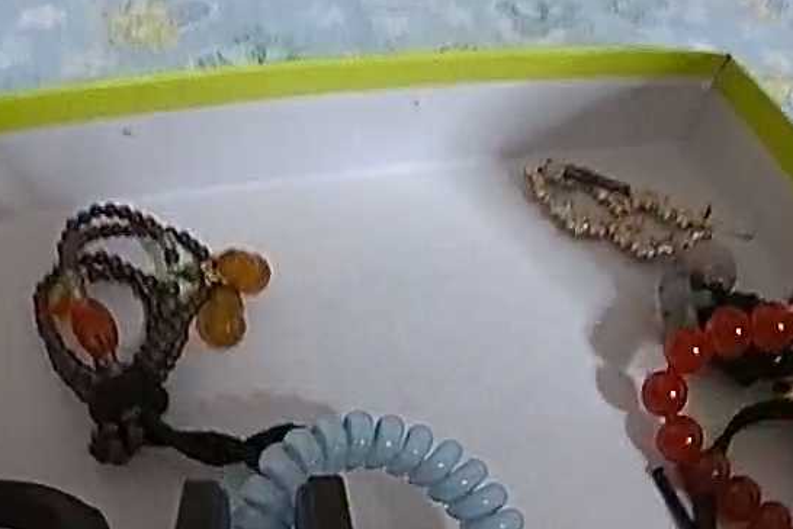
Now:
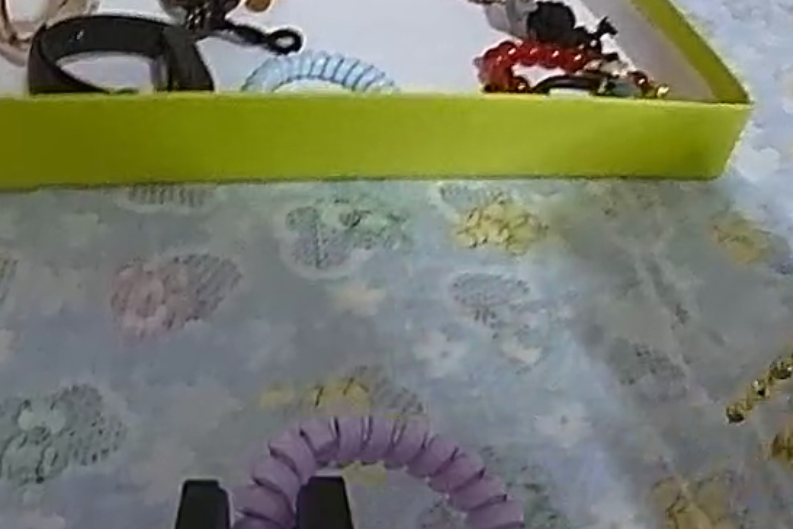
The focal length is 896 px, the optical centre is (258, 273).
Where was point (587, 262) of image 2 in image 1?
out of view
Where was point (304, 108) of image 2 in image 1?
out of view
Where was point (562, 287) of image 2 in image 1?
out of view
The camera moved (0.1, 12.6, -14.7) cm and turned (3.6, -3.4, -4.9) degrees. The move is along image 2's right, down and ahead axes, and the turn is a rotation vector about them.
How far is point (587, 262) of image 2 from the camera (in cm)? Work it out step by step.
Match in image 1: out of view, so can't triangulate
Depth ≈ 25.1 cm
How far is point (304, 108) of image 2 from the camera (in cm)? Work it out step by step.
Match in image 1: out of view, so can't triangulate
Depth ≈ 24.4 cm
